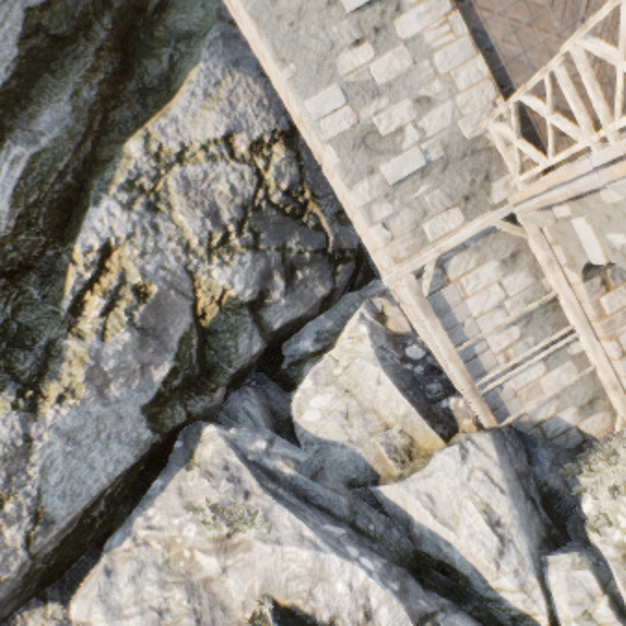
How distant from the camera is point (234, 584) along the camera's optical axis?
903 cm

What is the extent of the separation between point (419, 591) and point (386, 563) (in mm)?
641

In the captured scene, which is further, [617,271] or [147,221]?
[147,221]

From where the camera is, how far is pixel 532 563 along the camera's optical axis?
27.8 ft

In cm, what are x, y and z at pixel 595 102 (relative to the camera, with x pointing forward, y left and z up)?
(628, -304, 222)

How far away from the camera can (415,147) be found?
989 centimetres

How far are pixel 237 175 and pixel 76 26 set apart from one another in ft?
12.2

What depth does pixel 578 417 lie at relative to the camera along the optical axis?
33.1ft

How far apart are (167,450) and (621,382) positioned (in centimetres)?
822

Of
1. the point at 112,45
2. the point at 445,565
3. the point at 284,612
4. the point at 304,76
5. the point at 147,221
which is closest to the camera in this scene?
the point at 284,612

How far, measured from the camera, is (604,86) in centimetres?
1014

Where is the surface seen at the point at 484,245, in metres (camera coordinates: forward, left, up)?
(10.03, -2.97, 1.11)

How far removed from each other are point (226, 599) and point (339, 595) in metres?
1.95

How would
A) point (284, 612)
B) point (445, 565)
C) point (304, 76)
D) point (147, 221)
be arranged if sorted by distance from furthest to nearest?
1. point (147, 221)
2. point (304, 76)
3. point (445, 565)
4. point (284, 612)

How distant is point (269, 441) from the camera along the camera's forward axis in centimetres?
1028

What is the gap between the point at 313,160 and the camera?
11750 millimetres

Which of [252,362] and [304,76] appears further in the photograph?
[252,362]

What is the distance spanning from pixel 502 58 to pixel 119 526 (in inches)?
420

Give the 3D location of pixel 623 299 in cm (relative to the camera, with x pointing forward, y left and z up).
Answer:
(948, -523, 21)

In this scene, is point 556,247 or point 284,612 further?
point 556,247

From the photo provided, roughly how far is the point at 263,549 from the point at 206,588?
1.30 m

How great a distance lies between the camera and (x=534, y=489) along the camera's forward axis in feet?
31.0

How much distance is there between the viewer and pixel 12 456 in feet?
31.1
